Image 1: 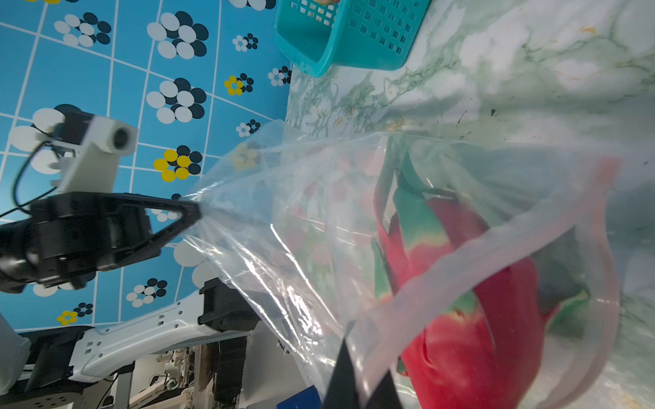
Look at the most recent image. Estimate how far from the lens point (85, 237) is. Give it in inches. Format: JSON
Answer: {"answer_in": 9.5}
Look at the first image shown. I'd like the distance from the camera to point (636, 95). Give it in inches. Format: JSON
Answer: {"answer_in": 4.6}
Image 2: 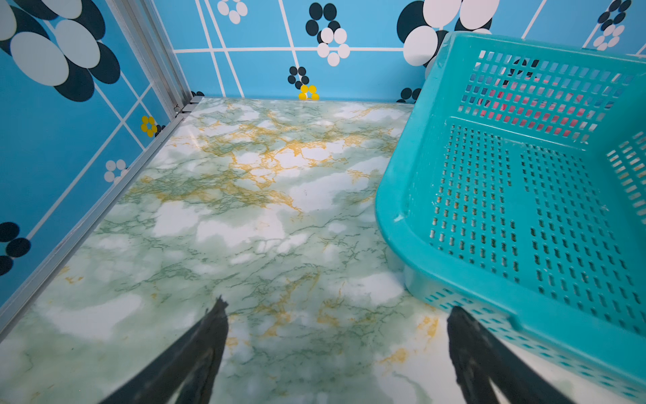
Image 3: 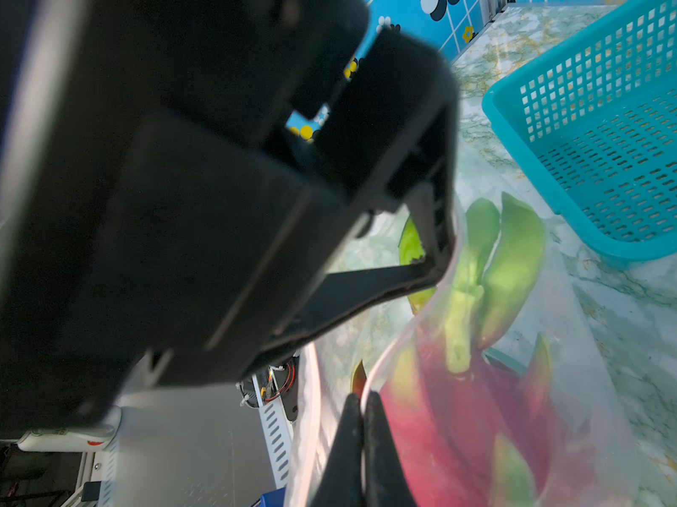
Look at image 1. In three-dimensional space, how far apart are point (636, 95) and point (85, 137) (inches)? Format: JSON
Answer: {"answer_in": 16.2}
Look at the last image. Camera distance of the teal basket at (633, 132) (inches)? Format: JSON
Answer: {"answer_in": 13.0}
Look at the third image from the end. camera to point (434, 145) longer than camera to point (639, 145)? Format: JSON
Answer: {"answer": true}
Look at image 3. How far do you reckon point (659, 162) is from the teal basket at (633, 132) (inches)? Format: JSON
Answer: {"answer_in": 2.1}
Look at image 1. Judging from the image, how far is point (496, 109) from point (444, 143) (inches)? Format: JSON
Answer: {"answer_in": 1.9}
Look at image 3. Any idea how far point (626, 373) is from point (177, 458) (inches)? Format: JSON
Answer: {"answer_in": 23.8}
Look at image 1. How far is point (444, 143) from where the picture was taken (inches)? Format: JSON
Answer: {"answer_in": 8.6}
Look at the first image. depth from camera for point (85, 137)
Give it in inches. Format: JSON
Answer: {"answer_in": 10.0}
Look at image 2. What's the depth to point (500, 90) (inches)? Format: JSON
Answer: {"answer_in": 12.3}
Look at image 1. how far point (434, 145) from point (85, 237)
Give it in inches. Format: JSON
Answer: {"answer_in": 12.5}
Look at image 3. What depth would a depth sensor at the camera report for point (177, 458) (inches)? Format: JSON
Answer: {"answer_in": 18.8}
